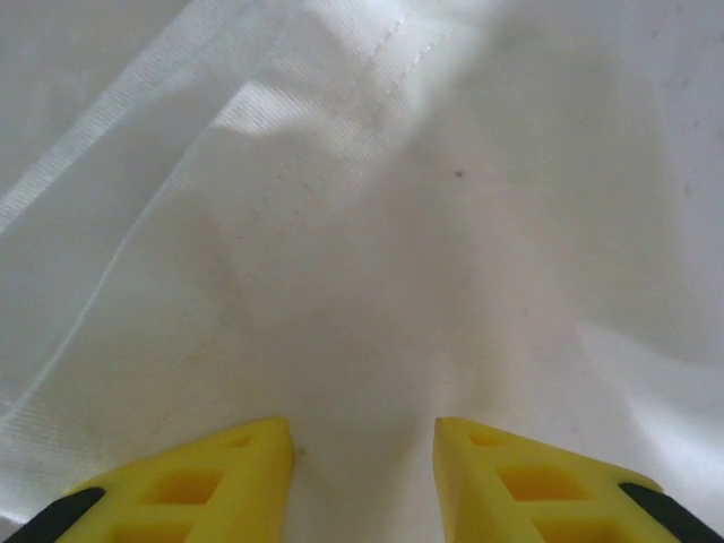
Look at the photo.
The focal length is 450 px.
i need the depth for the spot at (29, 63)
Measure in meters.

0.065m

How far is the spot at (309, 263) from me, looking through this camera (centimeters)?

9.1cm

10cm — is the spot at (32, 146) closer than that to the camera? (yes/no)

yes

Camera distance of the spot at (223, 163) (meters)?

0.082m

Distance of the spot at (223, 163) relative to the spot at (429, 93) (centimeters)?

4.4cm

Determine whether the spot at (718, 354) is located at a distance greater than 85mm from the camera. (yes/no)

yes

